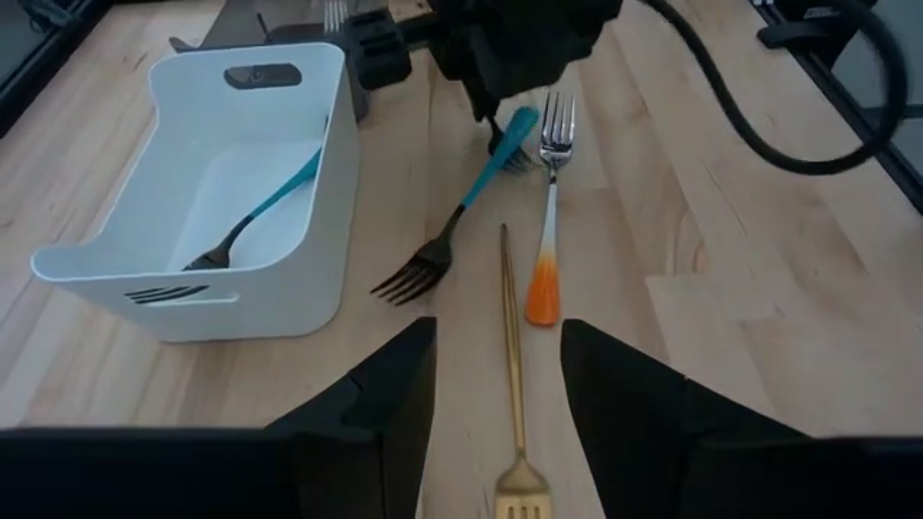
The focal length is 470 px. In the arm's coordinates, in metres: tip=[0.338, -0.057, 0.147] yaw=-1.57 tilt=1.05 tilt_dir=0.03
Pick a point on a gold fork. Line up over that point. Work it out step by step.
Gold fork: at (524, 492)
Spot straight below the gripper: (503, 506)
Offset right in the image ~ 0.011 m
Offset up in the image ~ 0.007 m
Image right, in the arm's axes = (cos(yaw), sin(yaw)) = (cos(-1.57), sin(-1.57)) = (0.001, -1.000)
Image up, in the arm's axes = (-sin(yaw), cos(yaw)) = (1.000, 0.001)
Move = offset right * image right + offset up * image up = 0.011 * (0.001, -1.000) + 0.007 * (1.000, 0.001) = (0.007, -0.011) m
Goal = tip + move = (0.338, -0.057) + (0.007, -0.011) = (0.345, -0.068) m
Distance to move = sqrt(0.007**2 + (-0.011)**2) = 0.013 m
Already lined up (within 0.02 m)? 0.013 < 0.02, so yes
